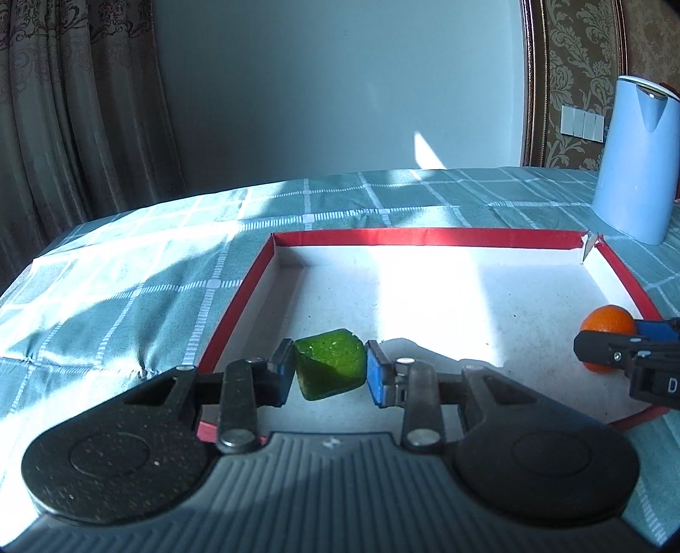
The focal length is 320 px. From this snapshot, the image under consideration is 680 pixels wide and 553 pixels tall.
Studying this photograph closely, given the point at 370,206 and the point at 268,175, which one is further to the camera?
the point at 268,175

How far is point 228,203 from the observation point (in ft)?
1.47

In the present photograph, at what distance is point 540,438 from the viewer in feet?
0.17

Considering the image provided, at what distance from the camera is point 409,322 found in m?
0.22

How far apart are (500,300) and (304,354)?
0.555 feet

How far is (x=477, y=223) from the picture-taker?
335 millimetres

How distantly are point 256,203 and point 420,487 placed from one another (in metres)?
0.43

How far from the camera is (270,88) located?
896 millimetres

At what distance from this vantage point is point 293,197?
43.7cm

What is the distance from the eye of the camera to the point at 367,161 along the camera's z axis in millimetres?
988

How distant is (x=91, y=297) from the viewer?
0.27 m

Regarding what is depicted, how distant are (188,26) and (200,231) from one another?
0.96 m

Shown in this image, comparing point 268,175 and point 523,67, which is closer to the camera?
point 523,67

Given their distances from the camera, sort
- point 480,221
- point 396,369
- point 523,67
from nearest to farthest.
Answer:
point 396,369, point 480,221, point 523,67

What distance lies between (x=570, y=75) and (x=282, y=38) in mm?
888

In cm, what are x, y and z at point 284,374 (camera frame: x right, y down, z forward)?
(-1.7, 3.9, 11.1)

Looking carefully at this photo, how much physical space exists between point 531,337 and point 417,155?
2.850ft

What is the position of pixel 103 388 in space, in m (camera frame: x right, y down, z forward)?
(-0.168, 0.088, 0.177)

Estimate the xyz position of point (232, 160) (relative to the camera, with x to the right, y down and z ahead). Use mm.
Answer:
(-357, -391, 1056)

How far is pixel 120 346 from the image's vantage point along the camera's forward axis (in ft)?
0.70

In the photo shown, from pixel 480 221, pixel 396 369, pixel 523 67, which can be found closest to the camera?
pixel 396 369

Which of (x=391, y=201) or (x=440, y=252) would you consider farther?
(x=391, y=201)

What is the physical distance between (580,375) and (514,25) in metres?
0.98
